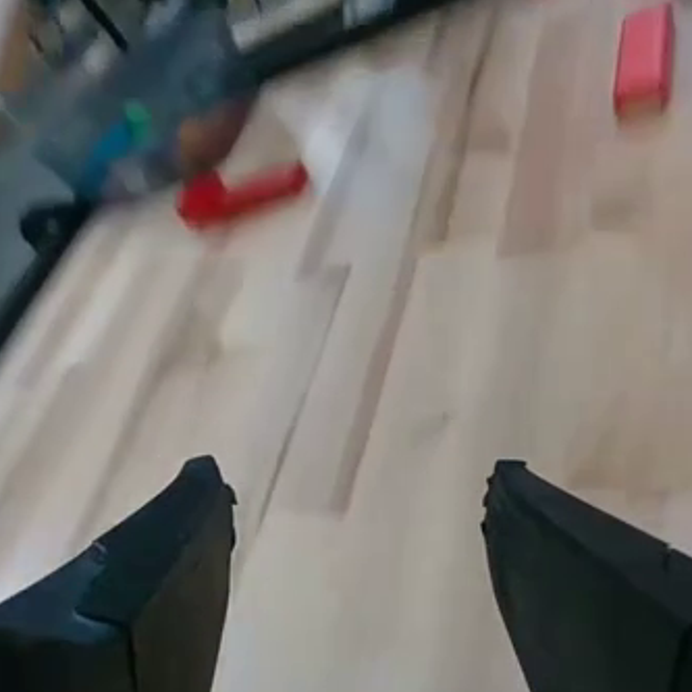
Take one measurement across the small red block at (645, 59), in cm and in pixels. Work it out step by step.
True size ≈ 2.6 cm
Edges: (619, 57), (672, 62)
Size in the image = √((672 − 619)² + (62 − 57)²) = 53 px
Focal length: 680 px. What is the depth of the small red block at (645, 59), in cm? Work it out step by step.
Depth = focal length × true size ÷ size in the image = 680 × 2.6 ÷ 53 = 33.4 cm
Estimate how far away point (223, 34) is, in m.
0.581
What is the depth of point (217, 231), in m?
0.508
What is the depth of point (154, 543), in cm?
7.5
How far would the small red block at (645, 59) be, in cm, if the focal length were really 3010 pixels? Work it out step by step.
Depth = focal length × true size ÷ size in the image = 3010 × 2.6 ÷ 53 = 147.7 cm
